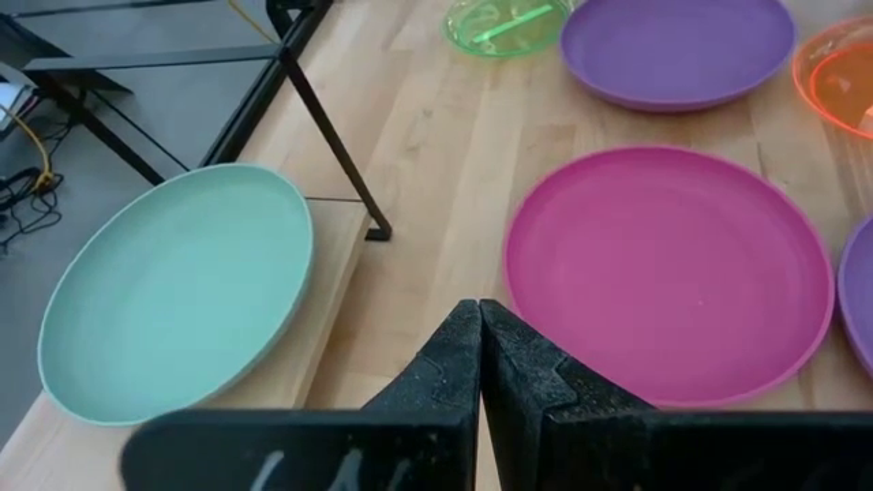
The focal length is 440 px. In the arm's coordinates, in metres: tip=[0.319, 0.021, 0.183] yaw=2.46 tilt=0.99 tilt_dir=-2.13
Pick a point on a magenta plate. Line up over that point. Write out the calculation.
Magenta plate: at (669, 273)
Spot straight below the gripper: (518, 467)
Error right in the picture ≈ 0.115 m
Error up in the picture ≈ 0.115 m
Picture right, in the arm's axes = (cos(yaw), sin(yaw)) = (cos(2.46), sin(2.46)) = (-0.777, 0.630)
Picture up, in the arm's axes = (-sin(yaw), cos(yaw)) = (-0.630, -0.777)
Move = error right · picture right + error up · picture up = 0.115 · (-0.777, 0.630) + 0.115 · (-0.630, -0.777) = (-0.162, -0.017) m
Target = tip + move = (0.319, 0.021) + (-0.162, -0.017) = (0.157, 0.004) m
Length of the move = √((-0.162)² + (-0.017)²) = 0.163 m
Lined up before moving (within 0.02 m)? 0.163 ≥ 0.02, so no
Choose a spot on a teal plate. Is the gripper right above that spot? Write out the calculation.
Teal plate: at (173, 302)
Spot straight below the gripper: (518, 467)
Error right in the picture ≈ -0.231 m
Error up in the picture ≈ 0.107 m
Picture right, in the arm's axes = (cos(yaw), sin(yaw)) = (cos(2.46), sin(2.46)) = (-0.777, 0.630)
Picture up, in the arm's axes = (-sin(yaw), cos(yaw)) = (-0.630, -0.777)
Move = error right · picture right + error up · picture up = -0.231 · (-0.777, 0.630) + 0.107 · (-0.630, -0.777) = (0.112, -0.229) m
Target = tip + move = (0.319, 0.021) + (0.112, -0.229) = (0.431, -0.208) m
Length of the move = √(0.112² + (-0.229)²) = 0.255 m
Lined up (within 0.02 m)? 0.255 ≥ 0.02, so no
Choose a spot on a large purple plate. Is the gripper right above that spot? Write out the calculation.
Large purple plate: at (669, 55)
Spot straight below the gripper: (518, 467)
Error right in the picture ≈ 0.183 m
Error up in the picture ≈ 0.349 m
Picture right, in the arm's axes = (cos(yaw), sin(yaw)) = (cos(2.46), sin(2.46)) = (-0.777, 0.630)
Picture up, in the arm's axes = (-sin(yaw), cos(yaw)) = (-0.630, -0.777)
Move = error right · picture right + error up · picture up = 0.183 · (-0.777, 0.630) + 0.349 · (-0.630, -0.777) = (-0.362, -0.156) m
Target = tip + move = (0.319, 0.021) + (-0.362, -0.156) = (-0.043, -0.135) m
Length of the move = √((-0.362)² + (-0.156)²) = 0.394 m
Lined up (within 0.02 m)? 0.394 ≥ 0.02, so no
